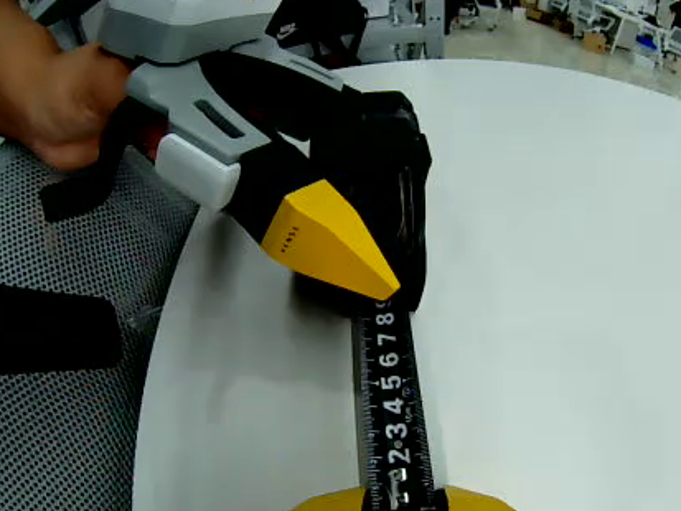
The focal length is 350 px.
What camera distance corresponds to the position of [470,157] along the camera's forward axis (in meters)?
0.236

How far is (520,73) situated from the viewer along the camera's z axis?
365 mm

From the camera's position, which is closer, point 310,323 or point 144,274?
point 310,323

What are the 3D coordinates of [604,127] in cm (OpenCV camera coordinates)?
(24.7, -14.1, 25.6)

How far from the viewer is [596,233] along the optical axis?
170mm

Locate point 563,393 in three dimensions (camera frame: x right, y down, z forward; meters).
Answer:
(0.095, 0.057, 0.119)

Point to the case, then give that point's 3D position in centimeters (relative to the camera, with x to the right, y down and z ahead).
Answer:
(376, 178), at (1.4, -3.3, 14.5)

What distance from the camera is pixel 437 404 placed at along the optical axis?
13.0 centimetres

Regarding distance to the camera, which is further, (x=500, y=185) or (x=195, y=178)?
(x=500, y=185)

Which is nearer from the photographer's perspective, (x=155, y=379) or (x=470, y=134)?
(x=155, y=379)

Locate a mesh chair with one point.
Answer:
[22, 442]

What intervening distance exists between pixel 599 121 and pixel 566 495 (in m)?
0.342

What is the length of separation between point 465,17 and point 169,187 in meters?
4.156

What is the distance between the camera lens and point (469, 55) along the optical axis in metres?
2.479

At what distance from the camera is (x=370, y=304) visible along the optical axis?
0.496 ft

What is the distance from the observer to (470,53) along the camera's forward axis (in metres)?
2.517

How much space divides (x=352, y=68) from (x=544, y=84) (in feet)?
0.848

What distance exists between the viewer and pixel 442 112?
0.967 feet

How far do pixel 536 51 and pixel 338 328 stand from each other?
3.581 meters
